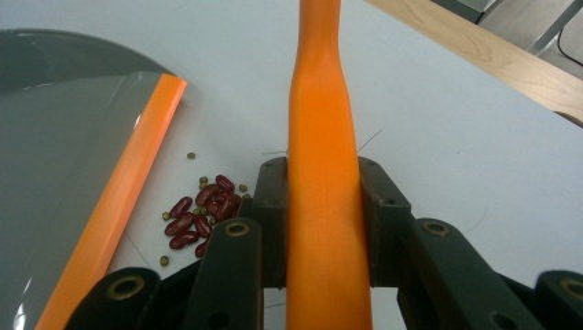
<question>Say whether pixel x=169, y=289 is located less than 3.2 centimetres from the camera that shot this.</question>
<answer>No.</answer>
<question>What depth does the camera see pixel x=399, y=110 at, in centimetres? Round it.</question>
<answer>23 centimetres.</answer>
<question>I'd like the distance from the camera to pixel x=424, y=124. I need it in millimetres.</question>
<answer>227 millimetres.</answer>
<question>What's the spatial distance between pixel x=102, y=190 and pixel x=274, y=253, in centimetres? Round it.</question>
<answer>15 centimetres.</answer>
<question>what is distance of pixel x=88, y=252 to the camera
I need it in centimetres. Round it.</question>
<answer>15 centimetres.</answer>
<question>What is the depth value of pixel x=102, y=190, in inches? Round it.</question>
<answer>7 inches.</answer>
